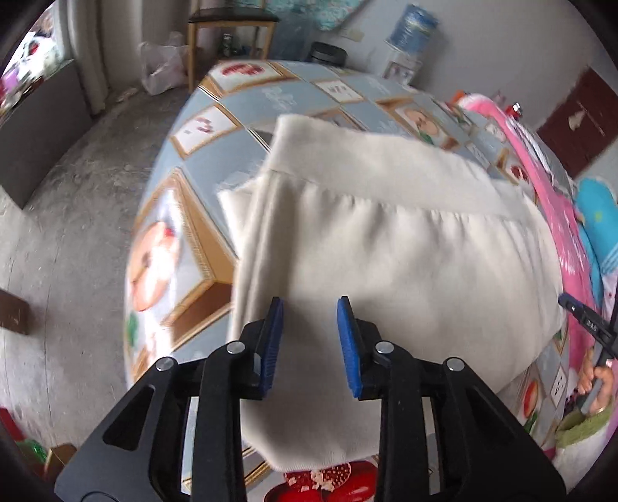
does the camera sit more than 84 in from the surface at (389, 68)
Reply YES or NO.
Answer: NO
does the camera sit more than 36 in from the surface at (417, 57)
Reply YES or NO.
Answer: YES
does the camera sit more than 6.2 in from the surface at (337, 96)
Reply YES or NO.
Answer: YES
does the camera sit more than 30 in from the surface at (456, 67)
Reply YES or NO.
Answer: YES
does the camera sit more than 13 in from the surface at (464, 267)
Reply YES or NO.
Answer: NO
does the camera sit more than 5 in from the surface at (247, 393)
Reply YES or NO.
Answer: NO
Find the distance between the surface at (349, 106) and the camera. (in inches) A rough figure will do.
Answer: 11 in
